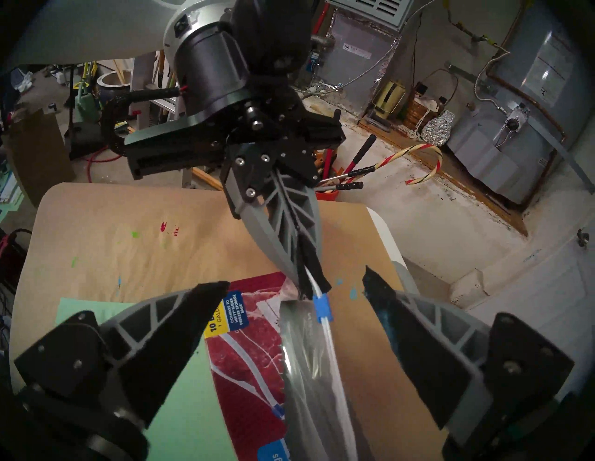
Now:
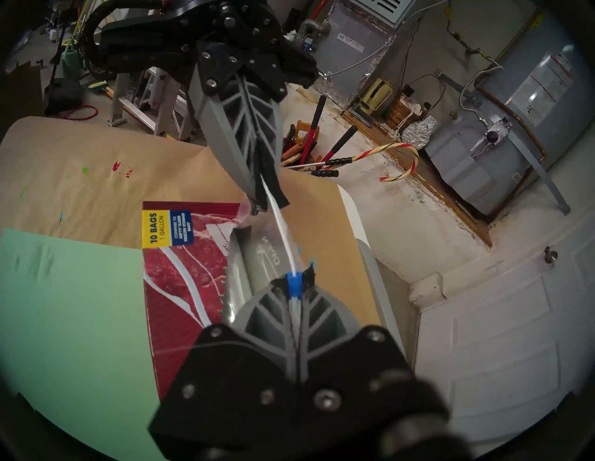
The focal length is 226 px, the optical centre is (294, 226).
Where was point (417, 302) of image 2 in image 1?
[459, 302]
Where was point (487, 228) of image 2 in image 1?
[521, 217]
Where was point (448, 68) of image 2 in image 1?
[457, 59]
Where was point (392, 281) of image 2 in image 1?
[431, 283]
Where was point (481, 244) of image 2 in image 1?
[517, 235]
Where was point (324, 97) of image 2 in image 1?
[338, 111]
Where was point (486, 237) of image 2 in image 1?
[521, 226]
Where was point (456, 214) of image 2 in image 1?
[488, 207]
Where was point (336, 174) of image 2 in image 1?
[360, 185]
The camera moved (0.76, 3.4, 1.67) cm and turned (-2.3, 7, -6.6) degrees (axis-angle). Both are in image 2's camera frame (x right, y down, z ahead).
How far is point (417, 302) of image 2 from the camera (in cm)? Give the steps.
Same point in image 1: (459, 302)
Lens distortion: too large to triangulate
Estimated depth: about 143.6 cm
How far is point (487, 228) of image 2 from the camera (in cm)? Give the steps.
Same point in image 1: (521, 217)
Lens distortion: too large to triangulate
Estimated depth: about 125.9 cm
